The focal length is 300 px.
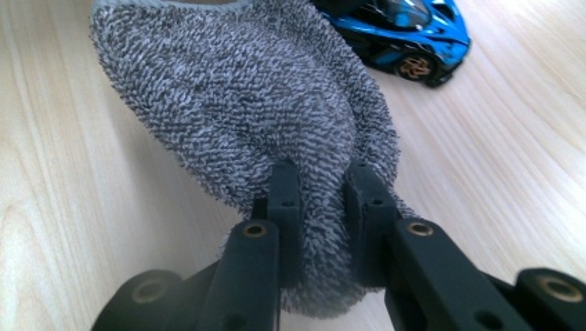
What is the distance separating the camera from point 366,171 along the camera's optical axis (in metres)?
0.089

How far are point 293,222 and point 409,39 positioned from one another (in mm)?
153

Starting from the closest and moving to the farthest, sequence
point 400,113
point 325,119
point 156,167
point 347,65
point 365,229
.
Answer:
point 365,229 < point 325,119 < point 347,65 < point 156,167 < point 400,113

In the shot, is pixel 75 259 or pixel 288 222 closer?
pixel 288 222

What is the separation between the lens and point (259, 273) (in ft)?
0.183

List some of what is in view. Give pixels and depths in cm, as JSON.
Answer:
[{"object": "toy car", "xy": [407, 32], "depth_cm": 18.1}, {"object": "grey cloth", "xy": [242, 88], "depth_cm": 9.7}]

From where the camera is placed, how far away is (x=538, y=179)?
0.177m

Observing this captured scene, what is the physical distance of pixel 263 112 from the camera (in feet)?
0.311

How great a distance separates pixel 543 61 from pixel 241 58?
0.232 meters

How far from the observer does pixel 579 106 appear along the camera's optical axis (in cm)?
20.1

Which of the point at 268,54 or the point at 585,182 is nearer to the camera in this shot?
the point at 268,54

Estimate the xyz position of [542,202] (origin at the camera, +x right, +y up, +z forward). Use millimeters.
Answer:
(144, -21, 172)

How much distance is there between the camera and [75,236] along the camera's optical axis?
14.3 centimetres

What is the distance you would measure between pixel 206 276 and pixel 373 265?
0.040m

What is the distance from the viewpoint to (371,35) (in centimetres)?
17.8

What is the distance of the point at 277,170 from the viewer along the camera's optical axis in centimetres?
8.8

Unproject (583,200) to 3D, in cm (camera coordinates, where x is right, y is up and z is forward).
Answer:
(17.0, -2.1, 17.4)

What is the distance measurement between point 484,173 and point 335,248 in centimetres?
14.0
